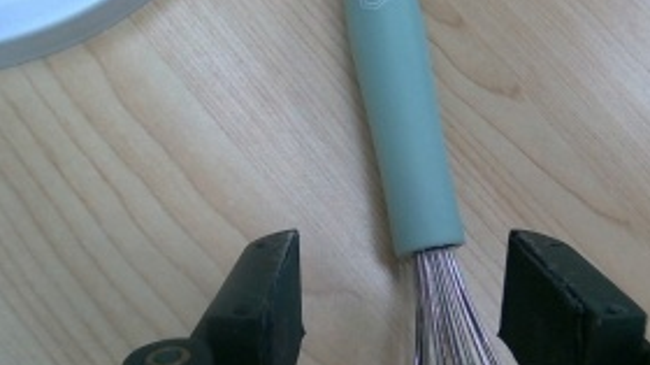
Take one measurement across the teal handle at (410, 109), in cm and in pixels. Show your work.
Actual span ≈ 2.3 cm
Edge pixels: (367, 118), (438, 104)
Apparent span = √((438 − 367)² + (118 − 104)²) = 72 px
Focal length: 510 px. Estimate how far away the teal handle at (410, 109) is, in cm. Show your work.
Distance from the camera = focal length × actual span / apparent span = 510 × 2.3 / 72 = 16.3 cm
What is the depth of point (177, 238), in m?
0.161
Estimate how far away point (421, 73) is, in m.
0.158
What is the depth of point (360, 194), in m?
0.173
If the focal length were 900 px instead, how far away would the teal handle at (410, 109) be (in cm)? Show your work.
Distance from the camera = focal length × actual span / apparent span = 900 × 2.3 / 72 = 28.8 cm
